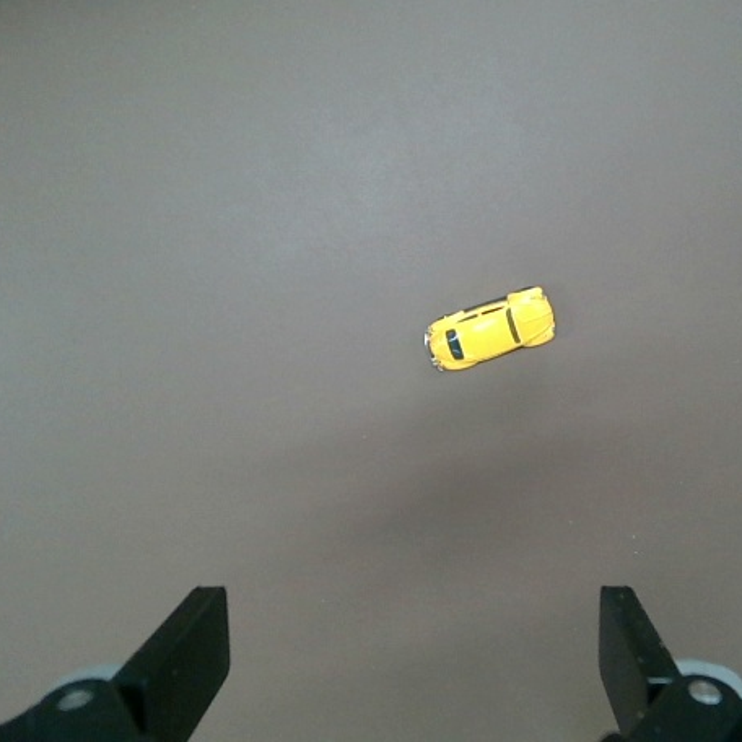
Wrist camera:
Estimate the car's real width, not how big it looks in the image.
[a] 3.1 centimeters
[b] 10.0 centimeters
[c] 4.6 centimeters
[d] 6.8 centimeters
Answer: c
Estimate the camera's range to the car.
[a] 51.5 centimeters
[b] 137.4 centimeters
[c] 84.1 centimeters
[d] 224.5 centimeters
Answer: a
